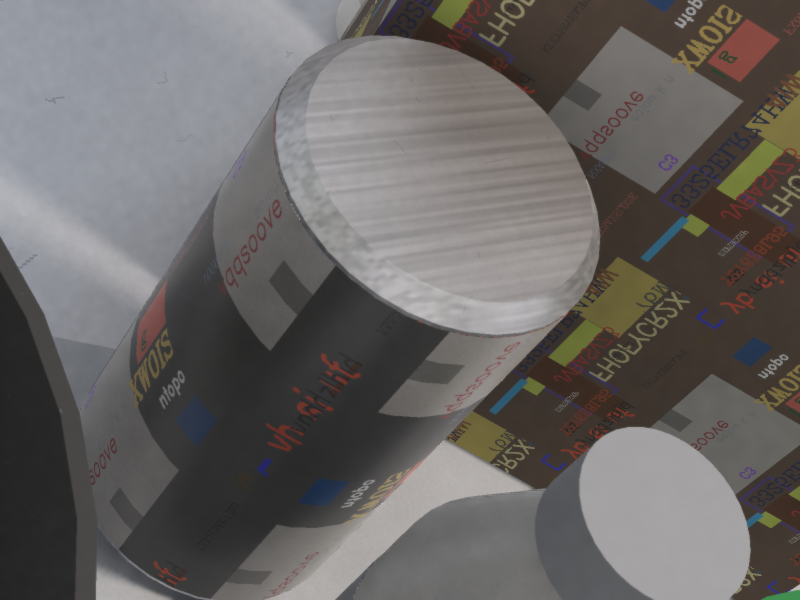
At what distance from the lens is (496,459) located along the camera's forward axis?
44.0cm

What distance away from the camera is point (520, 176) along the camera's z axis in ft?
1.051

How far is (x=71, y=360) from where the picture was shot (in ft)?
1.321

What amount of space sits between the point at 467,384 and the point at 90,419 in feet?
0.326

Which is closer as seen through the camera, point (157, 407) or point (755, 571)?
point (157, 407)

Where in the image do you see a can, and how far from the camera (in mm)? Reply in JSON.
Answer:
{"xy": [334, 315], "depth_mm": 302}

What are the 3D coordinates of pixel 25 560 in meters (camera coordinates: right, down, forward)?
(-0.057, 0.040, 0.267)

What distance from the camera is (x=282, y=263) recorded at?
0.996 ft

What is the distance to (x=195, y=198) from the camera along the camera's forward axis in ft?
1.465

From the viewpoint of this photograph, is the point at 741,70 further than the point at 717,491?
Yes

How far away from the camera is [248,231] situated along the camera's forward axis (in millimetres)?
310

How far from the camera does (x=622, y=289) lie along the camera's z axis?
1.267ft

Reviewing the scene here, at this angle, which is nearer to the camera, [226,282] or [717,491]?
[717,491]

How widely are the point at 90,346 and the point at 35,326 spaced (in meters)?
0.144

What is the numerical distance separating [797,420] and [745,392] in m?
0.014

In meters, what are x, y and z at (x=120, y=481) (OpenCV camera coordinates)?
(-0.058, 0.038, 0.365)

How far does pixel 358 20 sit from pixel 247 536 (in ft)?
0.421

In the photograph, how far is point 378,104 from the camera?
0.313 meters
